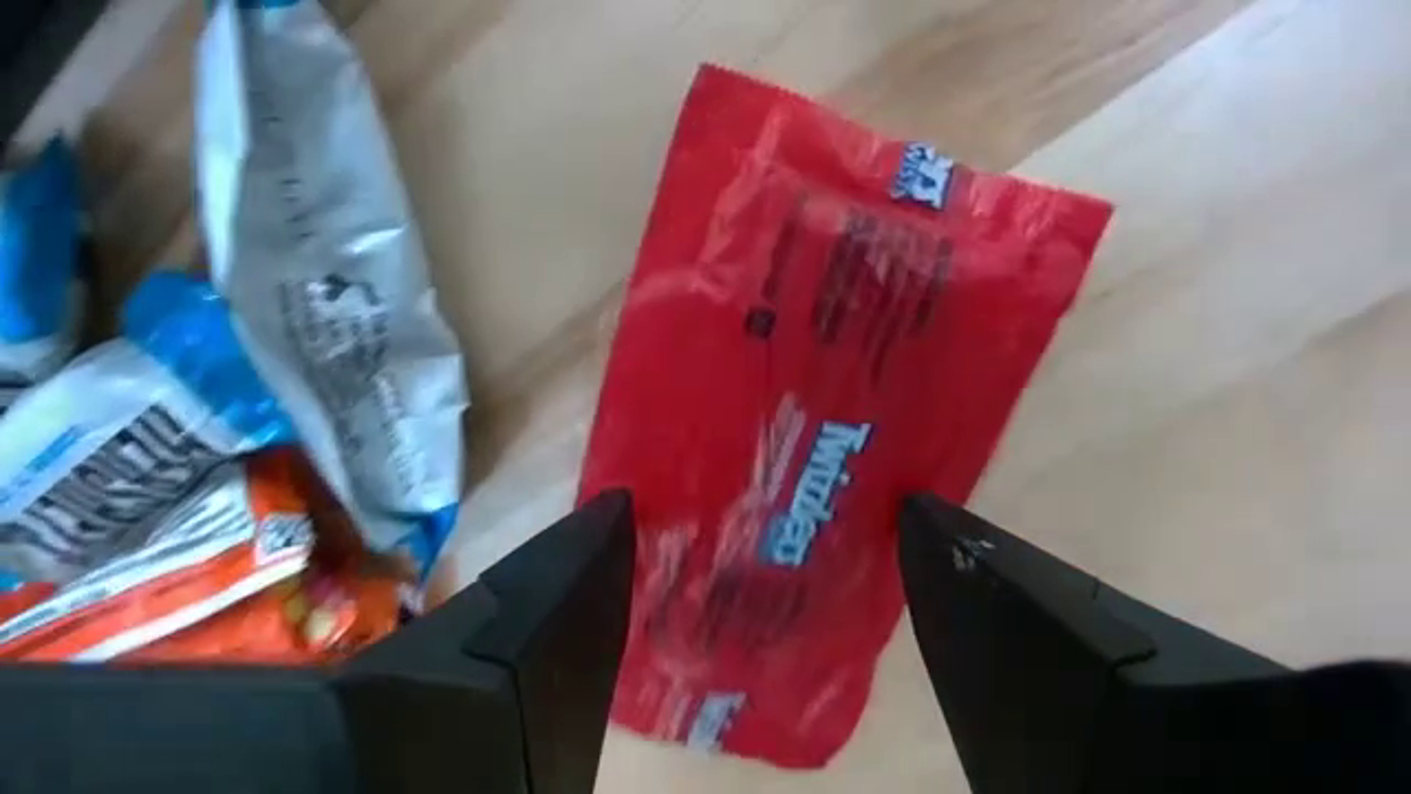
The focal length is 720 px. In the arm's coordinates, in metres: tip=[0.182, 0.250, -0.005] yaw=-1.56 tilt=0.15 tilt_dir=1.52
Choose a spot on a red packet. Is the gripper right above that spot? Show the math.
Red packet: at (849, 422)
Going straight down, the gripper lands at: (775, 527)
Gap right in the picture ~ 0.010 m
Gap up in the picture ~ 0.018 m
Picture right, in the arm's axes = (cos(yaw), sin(yaw)) = (cos(-1.56), sin(-1.56)) = (0.011, -1.000)
Picture up, in the arm's axes = (-sin(yaw), cos(yaw)) = (1.000, 0.011)
Move = gap right * picture right + gap up * picture up = 0.010 * (0.011, -1.000) + 0.018 * (1.000, 0.011) = (0.018, -0.010) m
Target = tip + move = (0.182, 0.250) + (0.018, -0.010) = (0.200, 0.240) m
Distance to move = sqrt(0.018**2 + (-0.010)**2) = 0.021 m
Lined up (within 0.02 m)? 0.021 >= 0.02, so no
